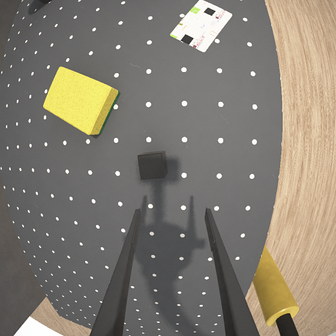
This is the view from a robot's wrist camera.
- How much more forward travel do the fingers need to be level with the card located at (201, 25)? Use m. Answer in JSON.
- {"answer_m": 0.140}
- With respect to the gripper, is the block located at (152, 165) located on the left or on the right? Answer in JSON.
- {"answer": "left"}
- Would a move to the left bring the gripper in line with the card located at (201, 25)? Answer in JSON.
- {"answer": false}
